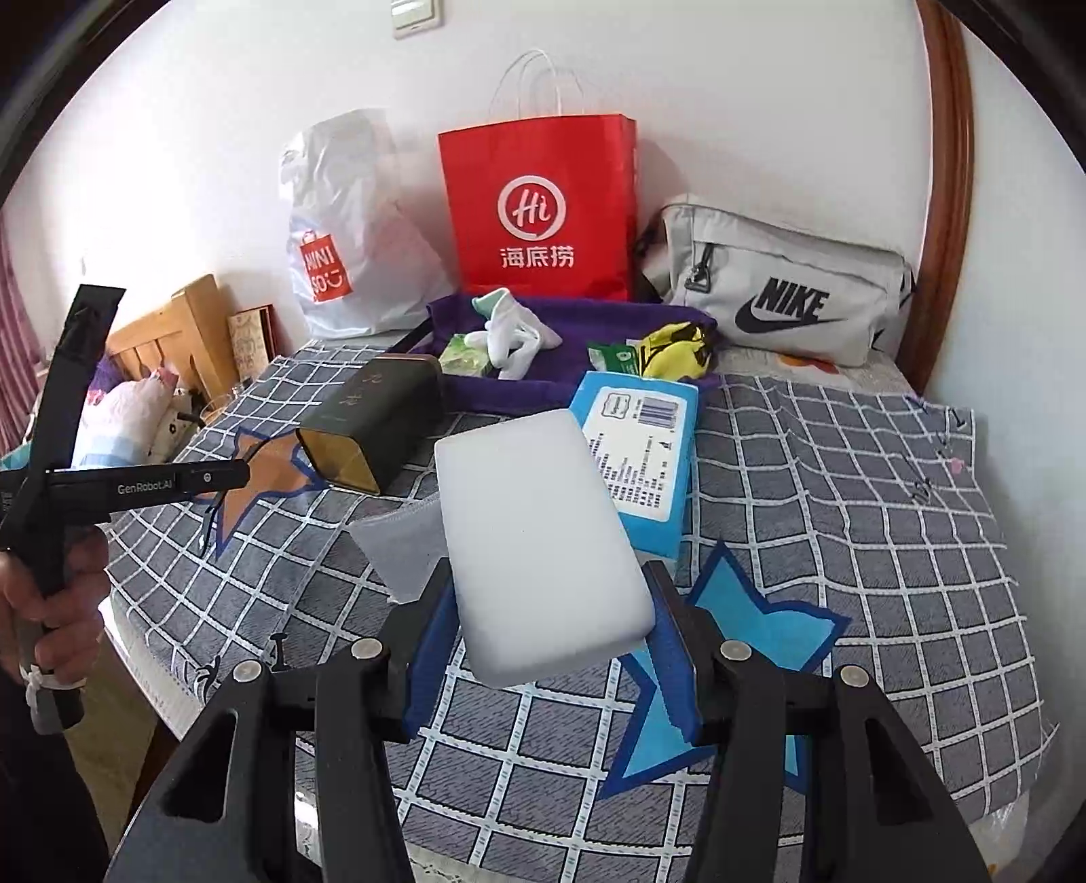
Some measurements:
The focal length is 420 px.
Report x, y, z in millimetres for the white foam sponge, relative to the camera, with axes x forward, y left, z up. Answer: (106, 0, -35)
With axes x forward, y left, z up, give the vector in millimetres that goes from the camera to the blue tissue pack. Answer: (274, -56, 27)
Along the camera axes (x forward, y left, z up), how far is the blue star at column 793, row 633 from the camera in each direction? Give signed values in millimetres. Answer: (201, -142, -100)
